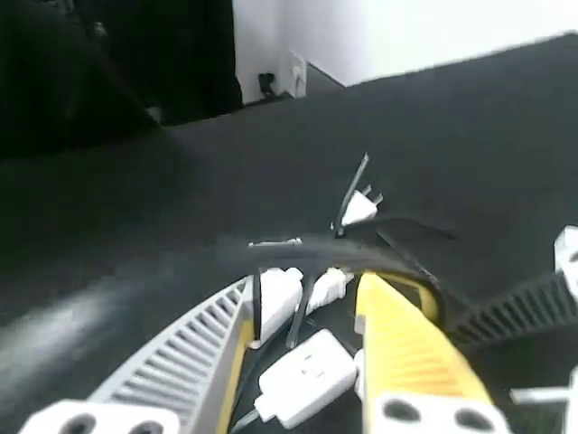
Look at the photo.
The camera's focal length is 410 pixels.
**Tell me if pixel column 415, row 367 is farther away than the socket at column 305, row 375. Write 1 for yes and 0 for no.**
0

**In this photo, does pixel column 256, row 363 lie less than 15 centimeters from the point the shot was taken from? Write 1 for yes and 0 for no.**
0

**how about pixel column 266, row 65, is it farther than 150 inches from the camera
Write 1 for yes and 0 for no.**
0

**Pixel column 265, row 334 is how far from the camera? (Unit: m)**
0.252

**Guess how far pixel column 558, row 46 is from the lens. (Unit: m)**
0.562

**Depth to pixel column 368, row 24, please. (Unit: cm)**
117.6

